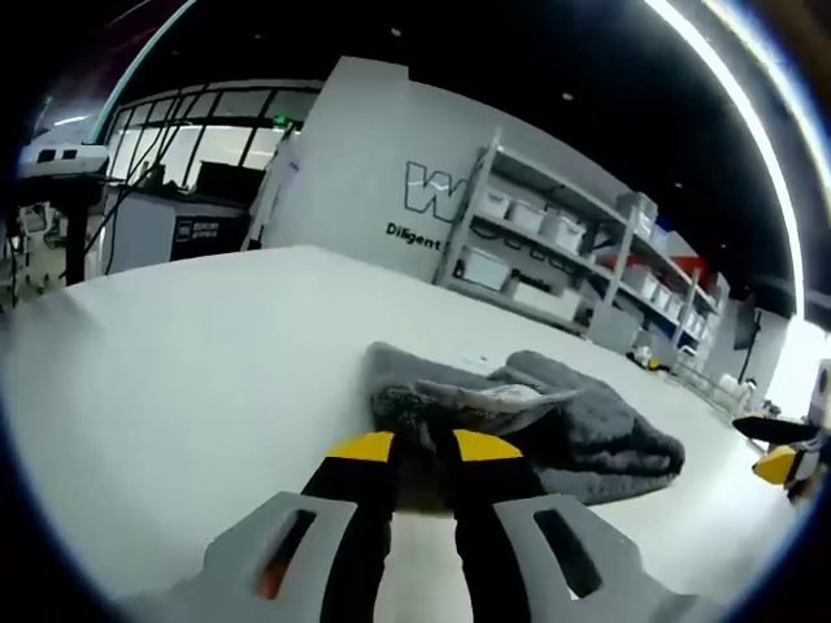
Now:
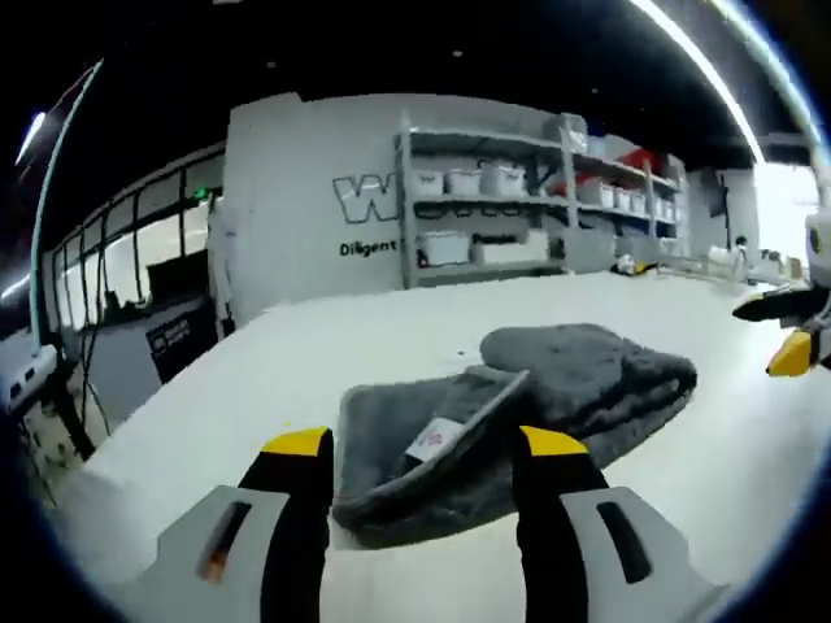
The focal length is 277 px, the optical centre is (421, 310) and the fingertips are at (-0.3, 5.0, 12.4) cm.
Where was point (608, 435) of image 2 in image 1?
[603, 478]
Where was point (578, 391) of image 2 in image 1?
[596, 427]
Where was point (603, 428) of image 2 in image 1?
[601, 470]
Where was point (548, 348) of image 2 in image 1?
[571, 385]
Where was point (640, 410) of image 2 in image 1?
[634, 470]
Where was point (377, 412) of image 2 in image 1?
[406, 373]
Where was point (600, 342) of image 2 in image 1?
[614, 400]
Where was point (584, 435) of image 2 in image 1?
[586, 468]
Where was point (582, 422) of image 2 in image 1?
[590, 455]
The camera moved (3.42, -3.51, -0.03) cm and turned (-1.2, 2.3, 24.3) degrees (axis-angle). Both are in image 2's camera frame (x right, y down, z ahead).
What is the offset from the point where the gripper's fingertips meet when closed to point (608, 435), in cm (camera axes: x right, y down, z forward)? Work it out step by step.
Same point in image 1: (603, 478)
Lens distortion: too large to triangulate
Depth by eye ≈ 15.6 cm
Right of the camera ≈ 14.0 cm
Down from the camera ≈ 9.4 cm
Offset = (right, down, depth) - fingertips = (14.0, 9.4, 15.6) - (-0.3, 5.0, 12.4) = (14.3, 4.4, 3.2) cm
Between the fingers? no
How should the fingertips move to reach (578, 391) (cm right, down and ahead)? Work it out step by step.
Same point in image 1: (596, 427)
Lens distortion: too large to triangulate
Depth by eye ≈ 16.9 cm
Right of the camera ≈ 11.3 cm
Down from the camera ≈ 5.8 cm
Offset = (right, down, depth) - fingertips = (11.3, 5.8, 16.9) - (-0.3, 5.0, 12.4) = (11.6, 0.8, 4.5) cm
Between the fingers? no
